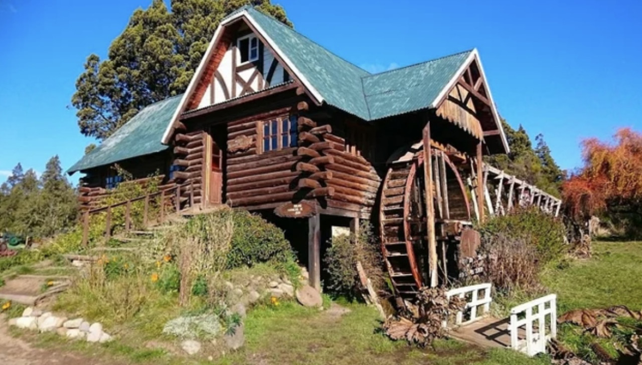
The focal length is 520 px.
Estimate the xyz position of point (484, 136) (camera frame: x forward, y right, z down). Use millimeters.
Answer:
(19500, 6188, -1734)

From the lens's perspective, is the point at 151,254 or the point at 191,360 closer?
the point at 191,360

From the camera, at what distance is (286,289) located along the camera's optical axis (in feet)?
40.6

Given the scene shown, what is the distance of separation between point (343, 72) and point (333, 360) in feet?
36.7

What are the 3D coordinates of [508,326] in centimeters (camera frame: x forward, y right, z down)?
(905, 329, 253)

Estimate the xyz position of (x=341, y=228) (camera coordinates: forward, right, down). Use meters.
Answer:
(15.34, 0.60, 1.38)

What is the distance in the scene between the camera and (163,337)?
29.1ft

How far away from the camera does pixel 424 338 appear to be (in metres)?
9.20

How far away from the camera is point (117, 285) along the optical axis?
34.3 feet

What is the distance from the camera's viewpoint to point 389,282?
604 inches

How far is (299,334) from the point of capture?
32.7 ft

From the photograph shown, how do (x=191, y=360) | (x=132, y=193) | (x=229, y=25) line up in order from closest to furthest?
(x=191, y=360), (x=229, y=25), (x=132, y=193)

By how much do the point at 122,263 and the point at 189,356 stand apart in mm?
4075

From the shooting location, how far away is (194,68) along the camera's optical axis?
111 ft

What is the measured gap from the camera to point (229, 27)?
1614cm

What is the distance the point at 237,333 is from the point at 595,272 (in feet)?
43.7

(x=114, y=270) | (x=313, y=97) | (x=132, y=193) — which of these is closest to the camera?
(x=114, y=270)

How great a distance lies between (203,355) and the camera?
8477mm

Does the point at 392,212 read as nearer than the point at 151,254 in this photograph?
No

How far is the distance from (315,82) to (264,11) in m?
22.5

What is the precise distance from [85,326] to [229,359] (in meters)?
3.17

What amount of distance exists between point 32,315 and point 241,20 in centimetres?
991

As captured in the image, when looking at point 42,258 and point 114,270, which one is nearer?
point 114,270
